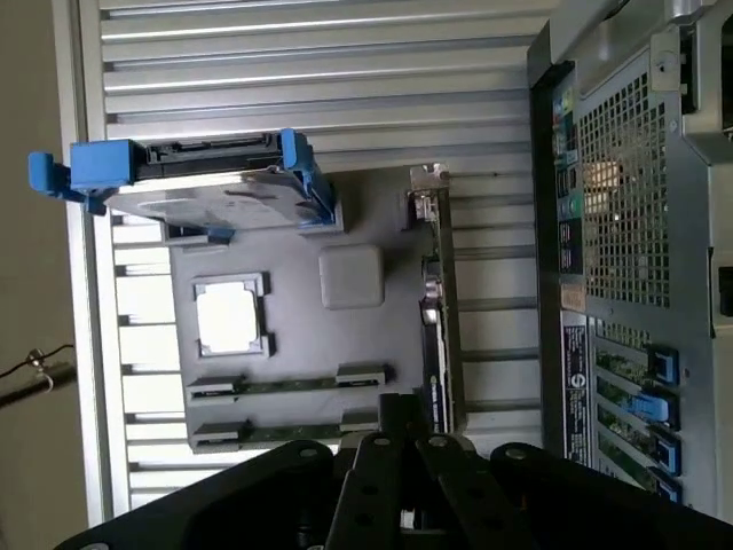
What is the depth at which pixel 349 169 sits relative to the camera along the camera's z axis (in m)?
0.35

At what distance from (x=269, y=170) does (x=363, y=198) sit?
15.1cm

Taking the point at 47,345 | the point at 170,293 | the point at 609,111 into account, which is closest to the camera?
the point at 609,111

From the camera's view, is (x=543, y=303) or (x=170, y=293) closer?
(x=543, y=303)

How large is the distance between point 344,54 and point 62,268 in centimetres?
125.3

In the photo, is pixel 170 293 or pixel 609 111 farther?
pixel 170 293

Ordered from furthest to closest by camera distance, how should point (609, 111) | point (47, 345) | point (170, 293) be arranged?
point (47, 345)
point (170, 293)
point (609, 111)

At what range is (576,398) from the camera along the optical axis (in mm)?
329

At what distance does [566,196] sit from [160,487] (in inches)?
15.07

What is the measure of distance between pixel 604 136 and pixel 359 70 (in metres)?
0.19

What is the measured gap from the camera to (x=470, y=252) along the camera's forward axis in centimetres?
34.7

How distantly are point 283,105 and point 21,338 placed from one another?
132.6 cm

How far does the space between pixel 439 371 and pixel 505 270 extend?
0.385ft

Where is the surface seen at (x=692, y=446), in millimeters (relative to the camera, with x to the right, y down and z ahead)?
(140, 71, 191)

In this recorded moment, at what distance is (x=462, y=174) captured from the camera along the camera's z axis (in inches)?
13.56

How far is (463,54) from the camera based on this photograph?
34.0cm

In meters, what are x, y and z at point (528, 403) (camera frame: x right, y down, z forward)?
(0.126, 0.096, 0.348)

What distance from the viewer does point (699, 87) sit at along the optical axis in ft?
0.61

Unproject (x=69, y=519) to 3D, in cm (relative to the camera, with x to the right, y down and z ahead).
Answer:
(-84.9, 68.6, 127.6)

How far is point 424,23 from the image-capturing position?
341mm

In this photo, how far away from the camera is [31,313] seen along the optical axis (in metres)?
1.26

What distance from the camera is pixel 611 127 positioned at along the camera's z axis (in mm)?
246

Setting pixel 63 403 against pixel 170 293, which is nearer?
pixel 170 293
